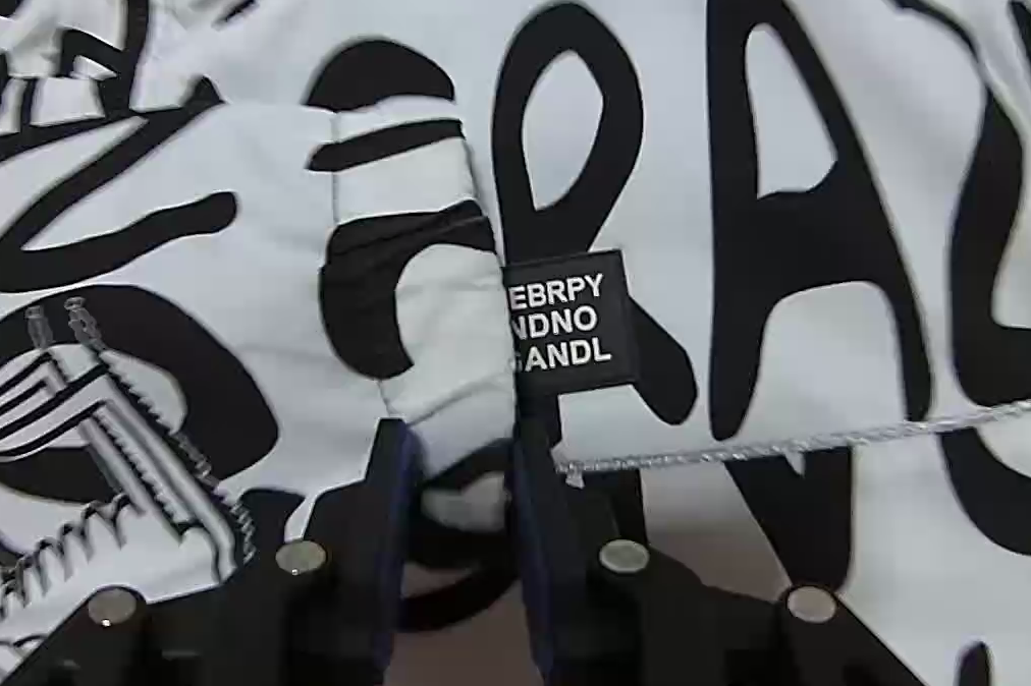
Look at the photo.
1. What's the range from the camera to the black label? Measure in inches.
5.4 inches
2. Give your best guess for how wide the black label is. Measure in inches.
1.0 inches
